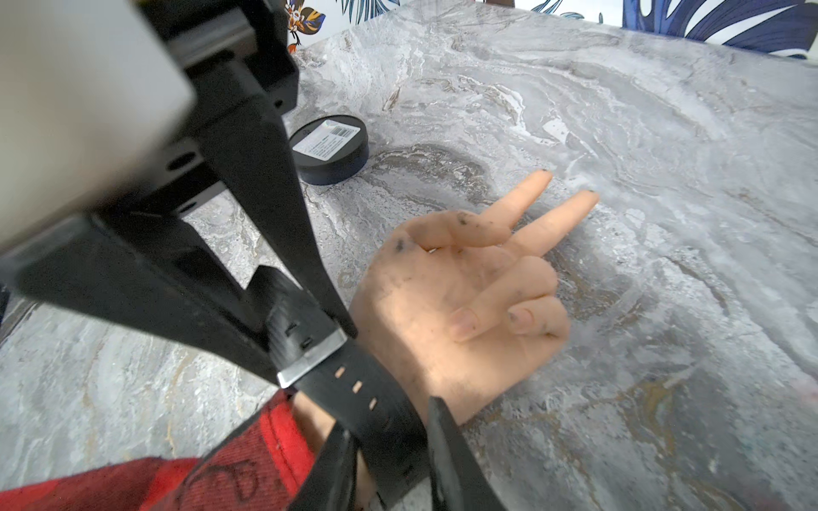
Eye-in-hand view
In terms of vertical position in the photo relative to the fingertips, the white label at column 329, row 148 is further up.
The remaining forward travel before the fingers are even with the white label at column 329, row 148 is 21.1 centimeters.
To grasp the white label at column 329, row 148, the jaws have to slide left.
